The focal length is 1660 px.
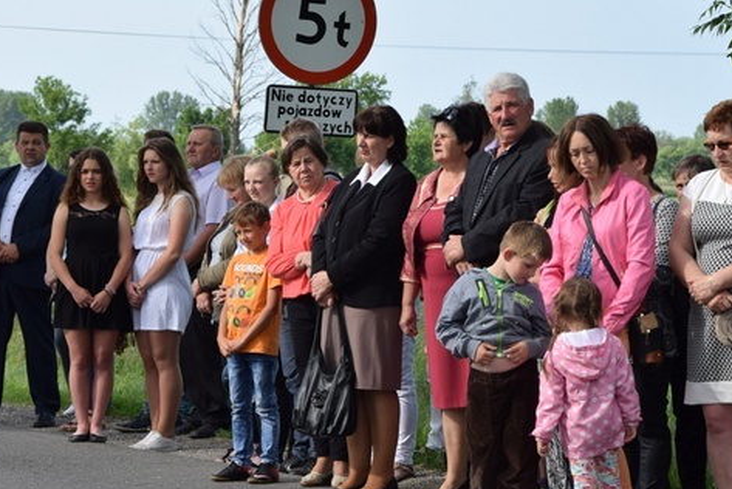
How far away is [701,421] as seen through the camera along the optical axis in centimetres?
857

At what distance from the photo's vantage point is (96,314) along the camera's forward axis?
39.1 feet

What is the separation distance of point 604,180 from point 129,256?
474 cm

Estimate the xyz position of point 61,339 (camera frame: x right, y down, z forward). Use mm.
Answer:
(-2364, 737, 12965)

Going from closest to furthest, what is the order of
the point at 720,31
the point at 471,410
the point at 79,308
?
the point at 471,410 < the point at 79,308 < the point at 720,31

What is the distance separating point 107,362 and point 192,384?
73 cm

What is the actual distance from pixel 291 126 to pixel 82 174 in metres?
2.19

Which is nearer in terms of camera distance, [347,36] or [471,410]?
[471,410]

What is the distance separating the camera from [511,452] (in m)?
8.03

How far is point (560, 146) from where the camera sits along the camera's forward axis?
8325 mm

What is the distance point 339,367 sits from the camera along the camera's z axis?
30.6 ft

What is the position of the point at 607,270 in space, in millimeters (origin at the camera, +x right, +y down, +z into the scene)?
(1182, 125, 8099)

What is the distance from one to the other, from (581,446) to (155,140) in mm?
5464

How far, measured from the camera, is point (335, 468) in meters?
9.68

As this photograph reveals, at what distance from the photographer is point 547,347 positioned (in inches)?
318

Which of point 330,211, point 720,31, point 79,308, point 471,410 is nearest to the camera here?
point 471,410

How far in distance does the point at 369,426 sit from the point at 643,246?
2236 millimetres

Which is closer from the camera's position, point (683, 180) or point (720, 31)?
point (683, 180)

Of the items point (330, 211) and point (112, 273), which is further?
point (112, 273)

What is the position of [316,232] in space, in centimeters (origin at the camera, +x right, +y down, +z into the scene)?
(-29, -7, 971)

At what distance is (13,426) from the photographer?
12579mm

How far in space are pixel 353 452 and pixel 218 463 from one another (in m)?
1.53

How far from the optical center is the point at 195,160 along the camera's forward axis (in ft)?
42.3
